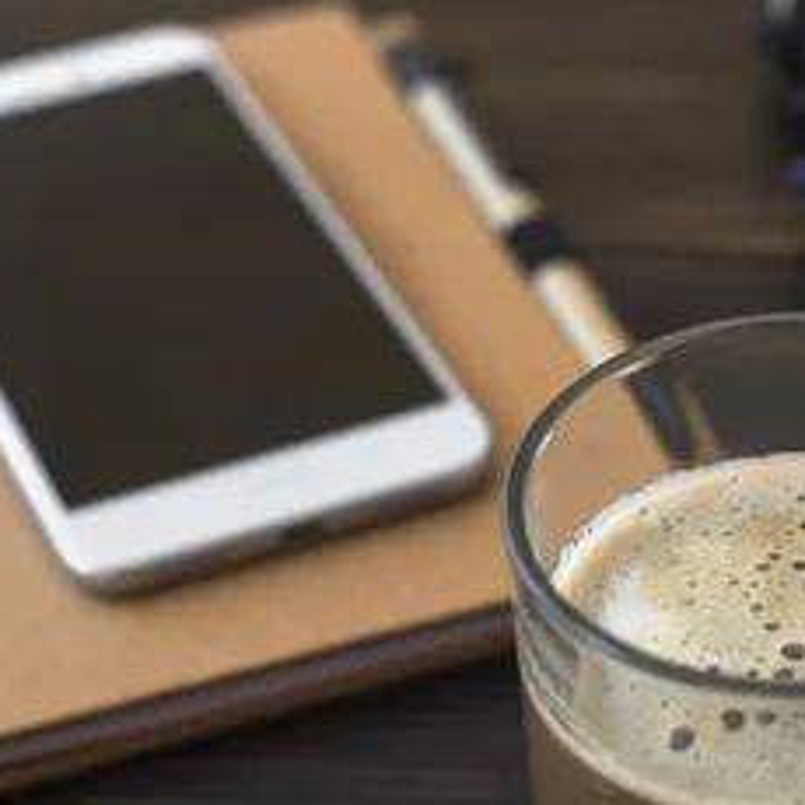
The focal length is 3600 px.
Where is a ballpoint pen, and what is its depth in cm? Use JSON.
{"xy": [526, 232], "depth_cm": 66.2}
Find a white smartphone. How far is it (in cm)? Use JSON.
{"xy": [152, 309], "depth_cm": 63.0}
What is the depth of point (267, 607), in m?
0.586
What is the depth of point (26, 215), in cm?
64.7
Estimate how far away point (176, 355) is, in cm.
62.0
